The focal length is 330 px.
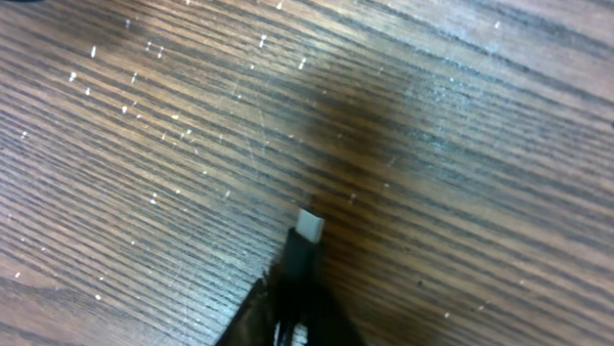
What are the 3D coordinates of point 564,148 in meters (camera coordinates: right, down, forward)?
(0.065, -0.006, 0.085)

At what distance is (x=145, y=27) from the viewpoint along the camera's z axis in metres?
0.098

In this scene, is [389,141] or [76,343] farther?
[76,343]

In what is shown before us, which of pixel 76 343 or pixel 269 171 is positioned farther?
pixel 76 343

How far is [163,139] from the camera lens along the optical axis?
102 millimetres

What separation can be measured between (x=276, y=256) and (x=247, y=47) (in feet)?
0.203

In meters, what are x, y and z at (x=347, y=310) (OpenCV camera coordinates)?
(0.012, 0.041, 0.099)

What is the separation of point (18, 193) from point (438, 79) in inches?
5.60

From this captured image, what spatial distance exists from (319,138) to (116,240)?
0.251 feet

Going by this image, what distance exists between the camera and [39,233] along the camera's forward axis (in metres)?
0.114

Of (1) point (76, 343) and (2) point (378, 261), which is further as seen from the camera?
(1) point (76, 343)

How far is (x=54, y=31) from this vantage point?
0.103 m

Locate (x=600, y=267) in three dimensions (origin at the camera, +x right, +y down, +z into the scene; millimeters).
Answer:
(76, 25, 87)

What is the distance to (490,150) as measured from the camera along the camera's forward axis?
88 millimetres

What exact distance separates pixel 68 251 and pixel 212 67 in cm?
8.3

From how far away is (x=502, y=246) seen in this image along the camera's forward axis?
90 mm

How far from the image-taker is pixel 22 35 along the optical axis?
105 mm

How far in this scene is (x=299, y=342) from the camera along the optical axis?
102 millimetres

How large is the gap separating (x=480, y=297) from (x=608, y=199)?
0.040 meters

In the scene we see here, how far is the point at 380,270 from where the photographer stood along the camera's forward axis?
0.316 ft

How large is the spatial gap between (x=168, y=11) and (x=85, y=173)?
59mm
